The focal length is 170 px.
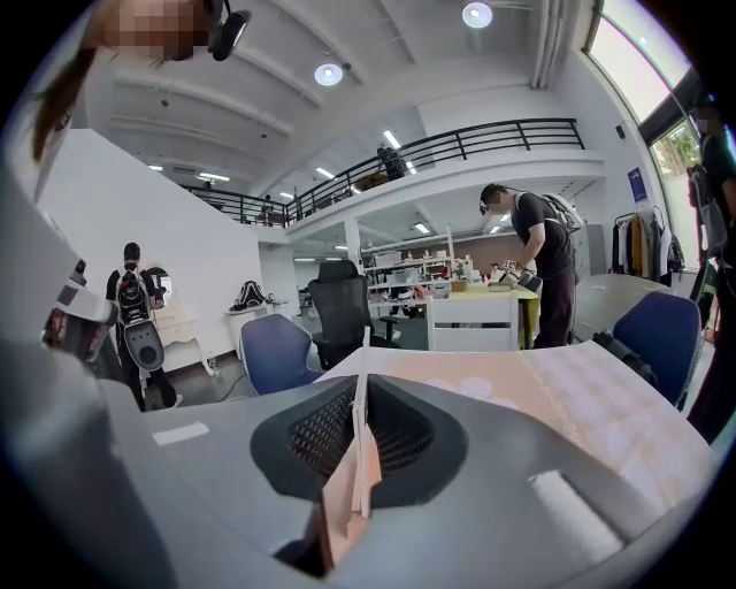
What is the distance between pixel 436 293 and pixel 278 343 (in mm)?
2922

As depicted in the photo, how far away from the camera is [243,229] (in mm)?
2566

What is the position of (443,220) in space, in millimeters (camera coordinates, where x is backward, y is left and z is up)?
(-4894, -2354, 2197)

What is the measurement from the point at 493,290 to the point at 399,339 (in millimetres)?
1535

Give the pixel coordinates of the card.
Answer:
(363, 366)

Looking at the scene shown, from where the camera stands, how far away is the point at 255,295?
2454 millimetres

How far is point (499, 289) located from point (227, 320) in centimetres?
341.2

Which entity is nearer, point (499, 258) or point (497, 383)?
point (497, 383)

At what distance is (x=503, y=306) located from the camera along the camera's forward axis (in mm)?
559

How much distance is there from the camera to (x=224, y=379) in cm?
169.8

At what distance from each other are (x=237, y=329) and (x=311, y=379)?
189.8cm

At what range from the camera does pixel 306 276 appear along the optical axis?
25.080 ft

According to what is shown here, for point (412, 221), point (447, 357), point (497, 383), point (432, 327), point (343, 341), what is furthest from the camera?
point (412, 221)

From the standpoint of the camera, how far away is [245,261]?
8.529 feet

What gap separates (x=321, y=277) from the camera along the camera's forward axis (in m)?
1.389

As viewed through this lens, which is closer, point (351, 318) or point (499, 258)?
point (351, 318)

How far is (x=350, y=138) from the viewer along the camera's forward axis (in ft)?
14.936

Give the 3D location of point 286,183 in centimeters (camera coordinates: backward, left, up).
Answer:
(-645.8, 348.7, 469.8)
